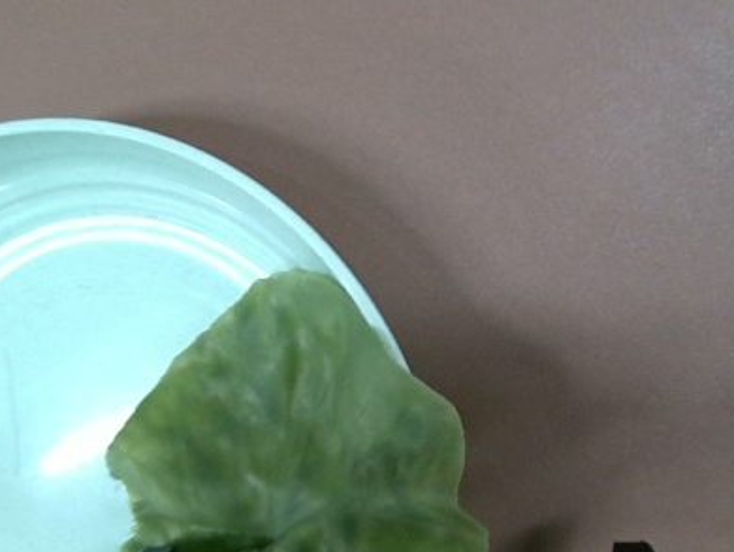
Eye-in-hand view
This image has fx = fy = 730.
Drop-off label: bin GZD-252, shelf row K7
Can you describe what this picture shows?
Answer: A green, lettuce-like leaf lies partly over the rim of a shiny pale mint-coloured round dish on a brown surface.
Which is the more faraway one, pixel (51,308) or pixel (307,400)?
Answer: pixel (51,308)
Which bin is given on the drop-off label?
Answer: Bin GZD-252
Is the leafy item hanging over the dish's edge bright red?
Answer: No, the leafy item over the dish's edge is green.
Work out how far the leaf near (303,549) is from the camera's viewpoint. [millimetres] Roughly is fine.
Answer: 160
If I'm looking through this camera, how far away is pixel (526,349)? [millimetres] Roughly is fine.
Answer: 181
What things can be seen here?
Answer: A green leafy piece, a pale mint-coloured round dish and a brown surface are in view.
